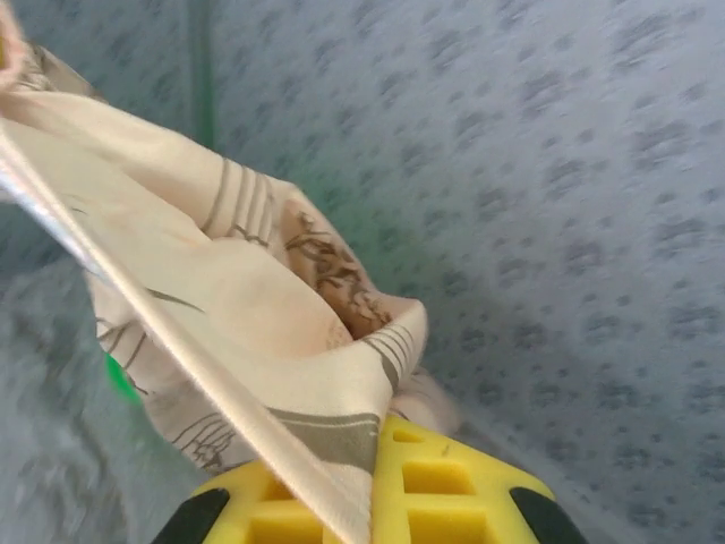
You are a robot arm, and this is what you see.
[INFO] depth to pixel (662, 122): 37.5 cm.
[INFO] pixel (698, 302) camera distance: 41.2 cm.
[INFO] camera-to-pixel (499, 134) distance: 47.3 cm.
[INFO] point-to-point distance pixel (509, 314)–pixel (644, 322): 14.9 cm.
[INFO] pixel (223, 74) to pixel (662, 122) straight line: 64.4 cm.
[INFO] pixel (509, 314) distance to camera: 55.8 cm.
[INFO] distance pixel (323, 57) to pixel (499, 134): 26.8 cm.
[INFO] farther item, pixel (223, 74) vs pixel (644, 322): Pixel (223, 74).
